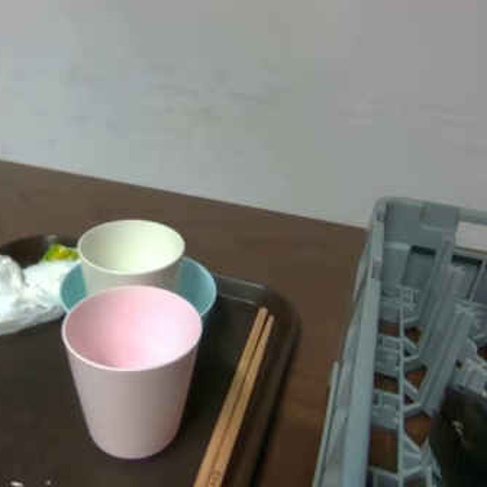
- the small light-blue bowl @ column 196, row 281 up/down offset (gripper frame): Down by 103 mm.
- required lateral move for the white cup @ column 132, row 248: Left.
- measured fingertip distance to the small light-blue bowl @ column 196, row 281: 284 mm.
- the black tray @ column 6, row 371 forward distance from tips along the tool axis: 202 mm.
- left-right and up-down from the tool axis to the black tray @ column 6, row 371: Left by 137 mm; down by 144 mm.
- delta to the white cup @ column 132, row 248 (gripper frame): Left by 48 mm; down by 70 mm; forward by 256 mm.
